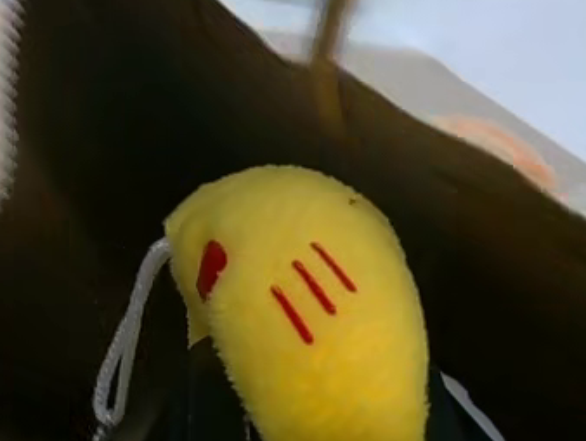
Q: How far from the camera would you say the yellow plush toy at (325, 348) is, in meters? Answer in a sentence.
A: Measured from the camera, the yellow plush toy at (325, 348) is 0.063 meters away.
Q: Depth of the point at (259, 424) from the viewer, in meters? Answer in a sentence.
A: In camera coordinates, the point at (259, 424) has a depth of 0.062 meters.
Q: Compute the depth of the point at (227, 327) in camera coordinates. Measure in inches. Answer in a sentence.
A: The point at (227, 327) lies at roughly 2.6 inches from the camera.
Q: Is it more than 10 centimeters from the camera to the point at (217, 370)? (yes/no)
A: no
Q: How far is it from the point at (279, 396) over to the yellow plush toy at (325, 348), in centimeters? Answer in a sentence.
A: As the crow flies, the point at (279, 396) to the yellow plush toy at (325, 348) is 0.6 centimeters.
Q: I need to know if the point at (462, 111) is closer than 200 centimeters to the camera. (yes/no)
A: yes
